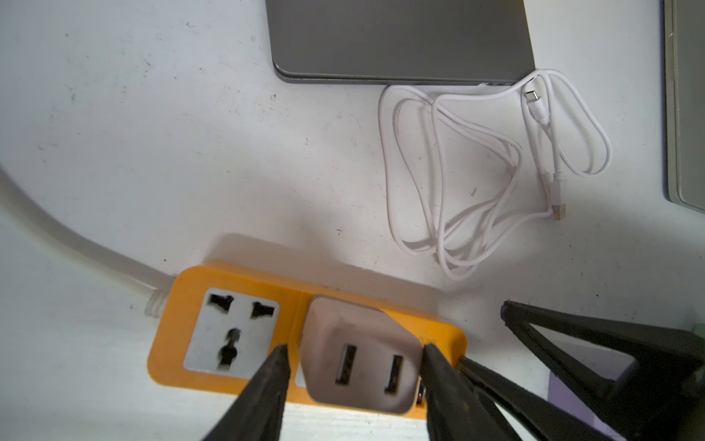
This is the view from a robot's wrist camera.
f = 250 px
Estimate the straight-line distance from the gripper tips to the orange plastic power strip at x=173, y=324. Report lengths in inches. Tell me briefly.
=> Around 3 inches to the orange plastic power strip at x=173, y=324.
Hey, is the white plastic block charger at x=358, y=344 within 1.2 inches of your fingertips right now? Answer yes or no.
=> Yes
